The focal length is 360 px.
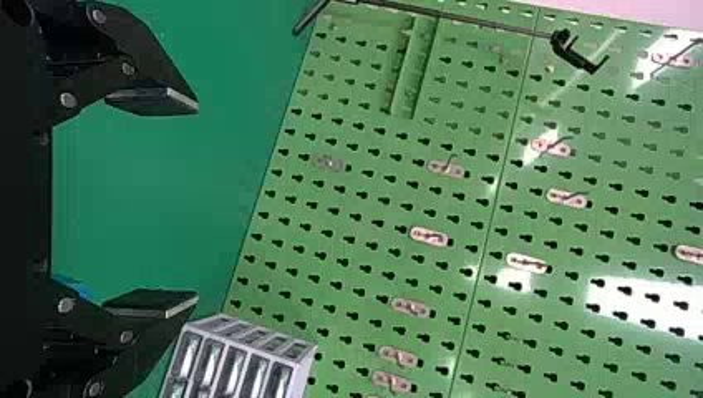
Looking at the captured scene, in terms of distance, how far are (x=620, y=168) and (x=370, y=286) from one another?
56.9 centimetres

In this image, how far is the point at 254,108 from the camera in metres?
0.682

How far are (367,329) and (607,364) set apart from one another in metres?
0.461

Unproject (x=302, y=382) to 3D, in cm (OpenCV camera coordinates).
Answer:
(-9.1, 34.2, 67.3)

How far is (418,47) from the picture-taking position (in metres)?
0.820

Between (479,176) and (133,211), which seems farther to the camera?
(479,176)

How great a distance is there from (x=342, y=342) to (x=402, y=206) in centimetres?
30.9

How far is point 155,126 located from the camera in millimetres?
443

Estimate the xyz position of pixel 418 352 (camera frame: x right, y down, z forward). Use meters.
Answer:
(0.136, 0.303, 0.715)

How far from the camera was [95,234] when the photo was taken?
1.301 feet

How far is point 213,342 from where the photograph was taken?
0.610 m

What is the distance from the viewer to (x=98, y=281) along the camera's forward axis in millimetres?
419

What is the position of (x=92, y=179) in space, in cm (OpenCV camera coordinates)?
(-27.3, -2.3, 37.4)

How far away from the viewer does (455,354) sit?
707mm

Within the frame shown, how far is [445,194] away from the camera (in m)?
0.759

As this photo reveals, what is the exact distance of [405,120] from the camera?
79.6cm

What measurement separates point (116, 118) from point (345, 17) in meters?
0.633

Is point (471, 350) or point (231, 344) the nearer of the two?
point (231, 344)

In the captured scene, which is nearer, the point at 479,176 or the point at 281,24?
the point at 281,24

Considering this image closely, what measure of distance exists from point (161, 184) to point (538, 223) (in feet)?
2.258

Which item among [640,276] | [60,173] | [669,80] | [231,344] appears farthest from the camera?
[669,80]

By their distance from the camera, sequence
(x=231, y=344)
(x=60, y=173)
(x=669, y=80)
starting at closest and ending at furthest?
(x=60, y=173) < (x=231, y=344) < (x=669, y=80)

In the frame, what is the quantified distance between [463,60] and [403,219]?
385 millimetres
